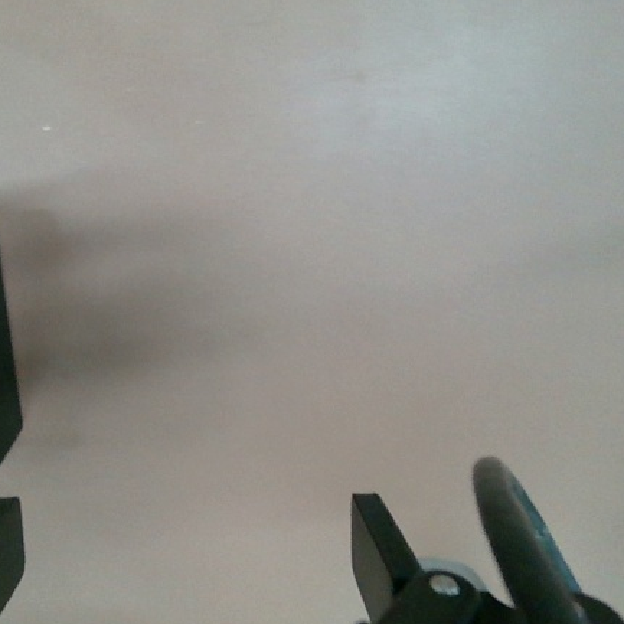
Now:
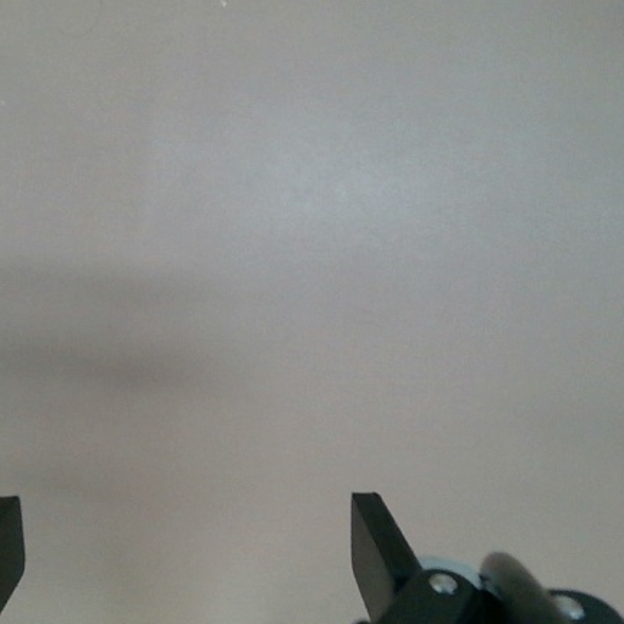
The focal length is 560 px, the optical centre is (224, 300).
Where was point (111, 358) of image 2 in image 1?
[382, 360]
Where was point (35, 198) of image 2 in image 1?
[262, 218]
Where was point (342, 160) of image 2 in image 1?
[599, 72]
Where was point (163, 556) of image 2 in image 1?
[479, 541]
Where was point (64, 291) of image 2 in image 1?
[316, 306]
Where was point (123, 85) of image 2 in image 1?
[329, 67]
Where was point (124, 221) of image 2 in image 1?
[364, 214]
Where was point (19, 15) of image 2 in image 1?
[195, 25]
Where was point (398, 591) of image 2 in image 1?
on the gripper
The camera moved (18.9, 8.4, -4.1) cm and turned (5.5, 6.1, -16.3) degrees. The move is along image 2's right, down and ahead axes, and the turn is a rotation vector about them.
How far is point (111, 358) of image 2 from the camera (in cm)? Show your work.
In image 1: (382, 360)
Lens distortion: small
Without the rotation = (382, 360) rotated by (-5.5, -6.1, 16.3) degrees = (292, 446)
Disparity in x = 292 - 111 = 181 px
Pixels from centre = 292 - 224 = 68 px
Depth = (focal length * move right - pixels from centre * move ahead) / disparity = (560 * 18.9 - 68 * (-4.1)) / 181 = (10584 - (-278.8)) / 181 = 10862.8 / 181 = 60.0 cm
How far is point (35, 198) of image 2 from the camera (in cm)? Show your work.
In image 1: (262, 218)
Lens distortion: small
Without the rotation = (262, 218) rotated by (-5.5, -6.1, 16.3) degrees = (217, 277)
Disparity in x = 217 - 35 = 182 px
Pixels from centre = 217 - 224 = -7 px
Depth = (focal length * move right - pixels from centre * move ahead) / disparity = (560 * 18.9 - (-7) * (-4.1)) / 182 = (10584 - 28.7) / 182 = 10555.3 / 182 = 58.0 cm
